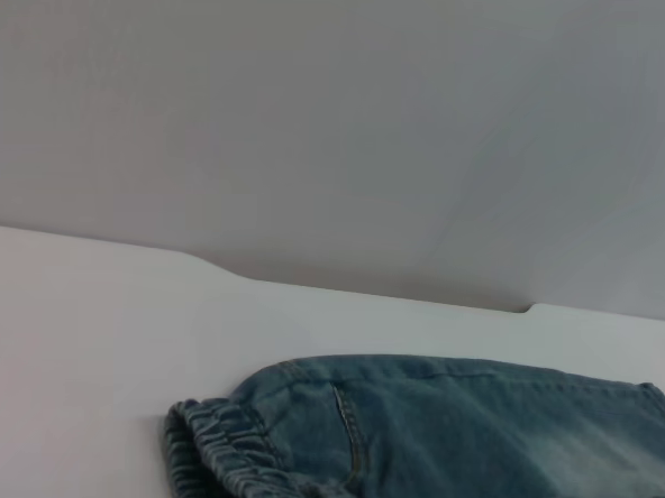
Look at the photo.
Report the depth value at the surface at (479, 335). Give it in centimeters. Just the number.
60.7
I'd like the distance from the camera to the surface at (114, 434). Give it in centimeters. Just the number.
34.6
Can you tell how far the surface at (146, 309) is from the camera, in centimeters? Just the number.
44.2
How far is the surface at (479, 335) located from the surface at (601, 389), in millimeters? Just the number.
110
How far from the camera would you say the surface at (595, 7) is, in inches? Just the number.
19.4
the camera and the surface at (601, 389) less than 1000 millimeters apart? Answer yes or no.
yes
